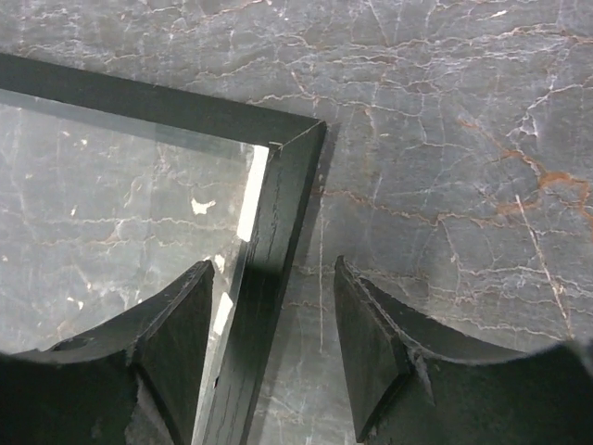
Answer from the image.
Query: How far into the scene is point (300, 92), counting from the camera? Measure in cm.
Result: ~16.0 cm.
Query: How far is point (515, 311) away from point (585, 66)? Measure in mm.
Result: ~89 mm.
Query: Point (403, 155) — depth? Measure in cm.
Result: ~15.4 cm.
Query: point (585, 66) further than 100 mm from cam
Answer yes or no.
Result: Yes.
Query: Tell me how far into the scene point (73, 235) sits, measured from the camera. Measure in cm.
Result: ~18.0 cm.
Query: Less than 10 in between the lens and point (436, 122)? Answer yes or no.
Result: Yes.
